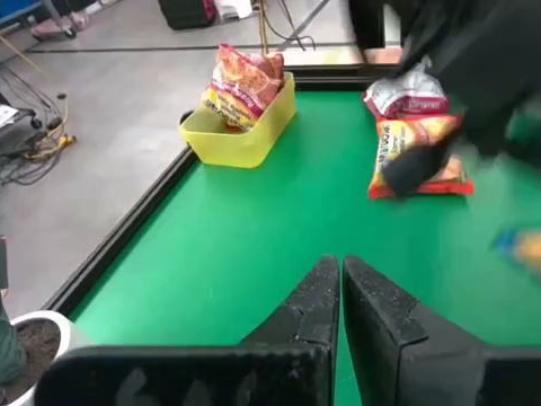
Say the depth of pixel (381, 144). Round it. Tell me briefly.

Approximately 48 centimetres.

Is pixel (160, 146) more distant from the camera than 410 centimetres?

nope

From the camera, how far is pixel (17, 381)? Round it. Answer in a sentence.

Its depth is about 31 centimetres.

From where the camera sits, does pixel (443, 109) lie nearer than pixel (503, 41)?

nope

